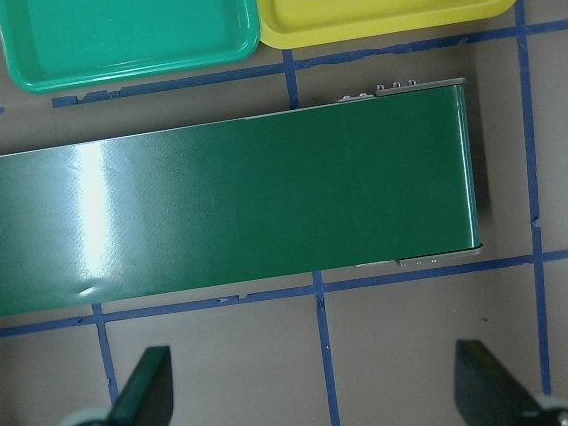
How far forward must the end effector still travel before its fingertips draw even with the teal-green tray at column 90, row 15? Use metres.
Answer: 0.331 metres
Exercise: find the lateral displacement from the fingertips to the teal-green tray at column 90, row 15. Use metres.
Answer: 0.200 metres to the left
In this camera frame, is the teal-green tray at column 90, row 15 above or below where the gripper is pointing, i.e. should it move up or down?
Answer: up
